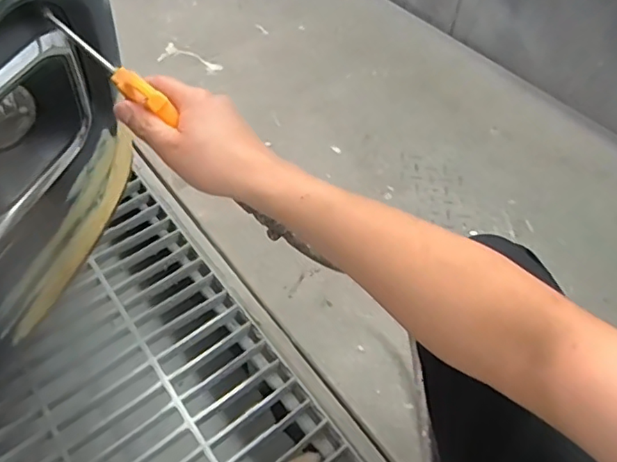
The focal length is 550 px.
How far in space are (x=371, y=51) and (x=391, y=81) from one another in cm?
12.5

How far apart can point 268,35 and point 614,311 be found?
1.109 metres

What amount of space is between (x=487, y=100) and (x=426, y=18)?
1.408 ft

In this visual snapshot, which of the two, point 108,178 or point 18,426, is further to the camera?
point 18,426

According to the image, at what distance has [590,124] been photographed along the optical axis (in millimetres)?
1363

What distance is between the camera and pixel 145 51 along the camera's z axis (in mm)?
1449

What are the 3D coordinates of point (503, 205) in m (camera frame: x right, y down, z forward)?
(0.417, -0.058, 1.211)

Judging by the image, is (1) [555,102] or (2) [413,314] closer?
(2) [413,314]

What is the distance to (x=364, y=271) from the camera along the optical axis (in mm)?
416

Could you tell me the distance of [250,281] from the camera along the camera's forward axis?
3.487 ft

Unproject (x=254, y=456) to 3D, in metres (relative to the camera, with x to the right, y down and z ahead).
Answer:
(-0.113, 0.453, 1.161)

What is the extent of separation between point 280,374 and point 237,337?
105mm

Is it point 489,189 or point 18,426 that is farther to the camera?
point 489,189

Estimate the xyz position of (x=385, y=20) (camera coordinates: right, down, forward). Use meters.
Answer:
(0.223, -0.612, 1.562)

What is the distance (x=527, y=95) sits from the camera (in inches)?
54.67

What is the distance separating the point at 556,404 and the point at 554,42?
4.018ft

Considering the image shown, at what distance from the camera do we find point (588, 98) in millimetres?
1378

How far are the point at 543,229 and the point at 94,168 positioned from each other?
0.919m

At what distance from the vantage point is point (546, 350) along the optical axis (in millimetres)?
370

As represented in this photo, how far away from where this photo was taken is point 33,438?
963mm

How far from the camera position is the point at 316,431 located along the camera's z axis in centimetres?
91.7

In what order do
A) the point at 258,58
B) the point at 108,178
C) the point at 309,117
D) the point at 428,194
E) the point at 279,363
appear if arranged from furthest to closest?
the point at 258,58, the point at 309,117, the point at 428,194, the point at 279,363, the point at 108,178

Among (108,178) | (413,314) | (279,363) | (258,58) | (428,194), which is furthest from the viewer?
(258,58)
